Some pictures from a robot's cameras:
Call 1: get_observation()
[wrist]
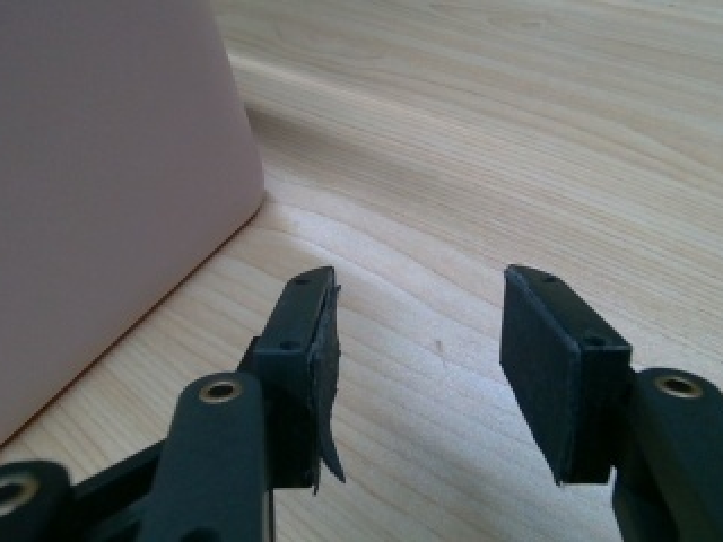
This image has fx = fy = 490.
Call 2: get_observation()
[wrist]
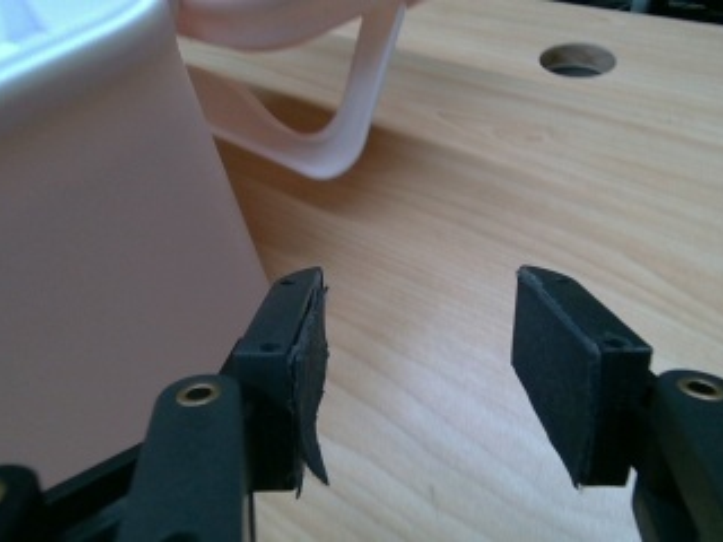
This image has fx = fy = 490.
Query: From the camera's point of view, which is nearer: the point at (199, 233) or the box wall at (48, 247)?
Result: The box wall at (48, 247)
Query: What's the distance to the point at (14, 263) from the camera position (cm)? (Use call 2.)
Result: About 11.5 centimetres
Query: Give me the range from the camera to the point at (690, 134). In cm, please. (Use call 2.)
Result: About 26.5 centimetres
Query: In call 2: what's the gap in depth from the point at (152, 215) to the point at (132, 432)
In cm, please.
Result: About 3.0 centimetres
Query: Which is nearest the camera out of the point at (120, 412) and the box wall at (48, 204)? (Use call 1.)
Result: The box wall at (48, 204)
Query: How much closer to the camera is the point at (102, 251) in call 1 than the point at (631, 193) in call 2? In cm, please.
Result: 9.6 centimetres
